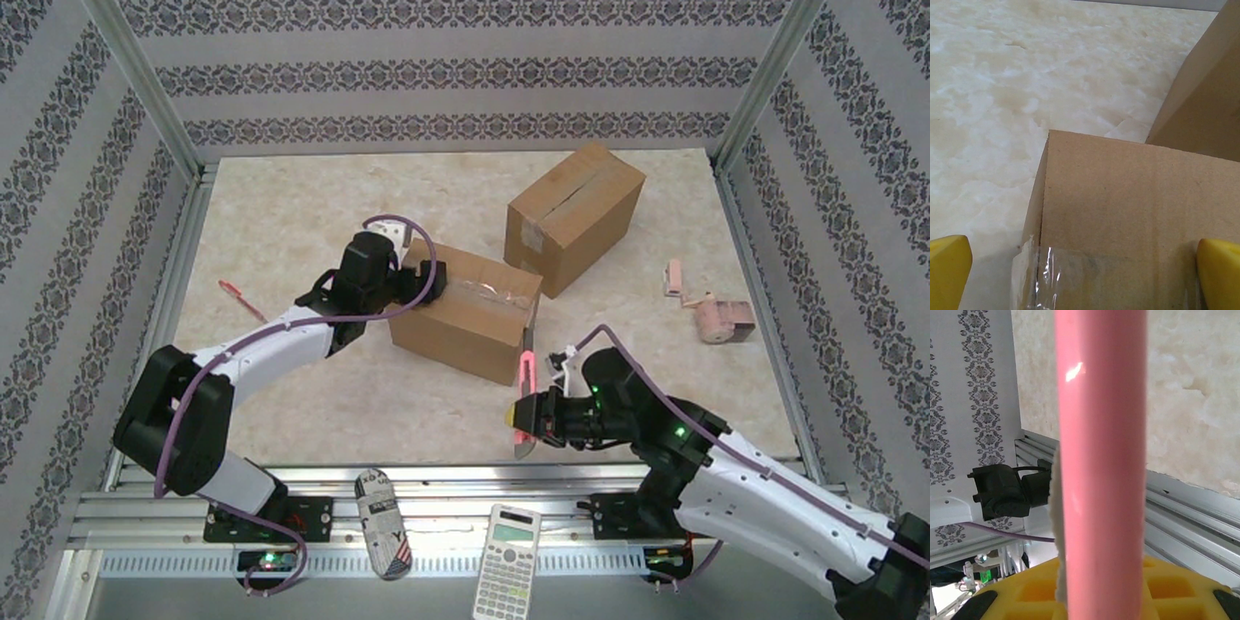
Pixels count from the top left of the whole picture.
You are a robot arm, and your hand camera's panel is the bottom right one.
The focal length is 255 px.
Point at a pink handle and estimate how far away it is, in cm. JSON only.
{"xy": [1101, 438], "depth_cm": 4.5}
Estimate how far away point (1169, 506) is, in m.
0.263
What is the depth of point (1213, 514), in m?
0.218
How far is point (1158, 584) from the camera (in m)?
0.072
